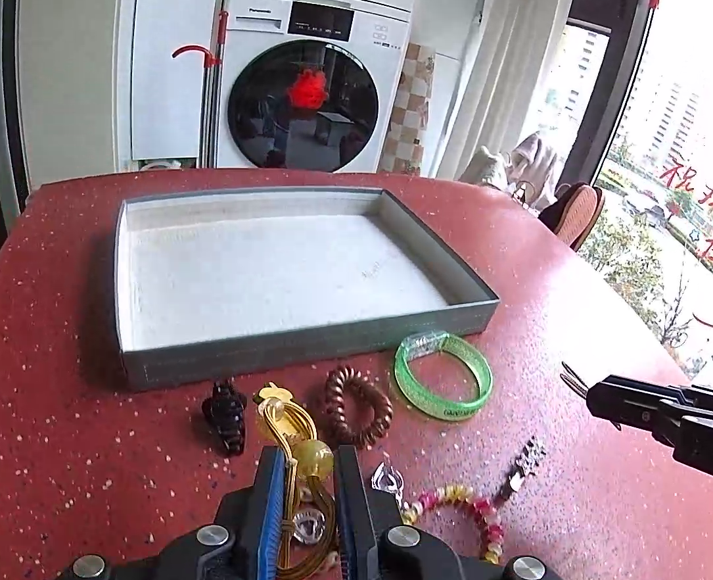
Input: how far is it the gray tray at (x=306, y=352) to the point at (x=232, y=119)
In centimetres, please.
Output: 112.8
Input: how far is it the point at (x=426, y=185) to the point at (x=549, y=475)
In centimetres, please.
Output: 48.1
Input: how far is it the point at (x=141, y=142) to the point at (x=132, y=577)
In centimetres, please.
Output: 136.8
